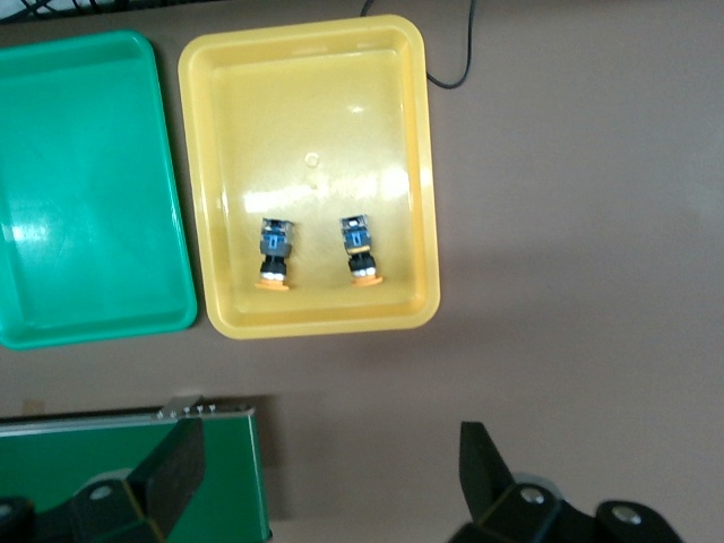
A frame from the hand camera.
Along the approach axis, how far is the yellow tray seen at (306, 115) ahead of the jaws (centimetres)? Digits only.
35.7
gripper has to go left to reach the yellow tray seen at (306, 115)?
Yes.
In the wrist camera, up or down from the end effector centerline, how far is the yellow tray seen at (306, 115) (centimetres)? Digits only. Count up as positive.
19.8
